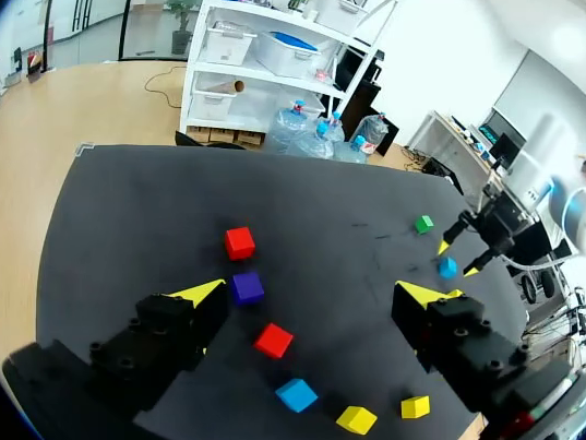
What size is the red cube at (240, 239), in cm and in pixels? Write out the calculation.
True span ≈ 4.3 cm
Opposite edges: (240, 227), (240, 260)
Span in the image = 260 - 227 = 33 px
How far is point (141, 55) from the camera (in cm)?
204.5
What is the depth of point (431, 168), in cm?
257.7
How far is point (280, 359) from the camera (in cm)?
22.0
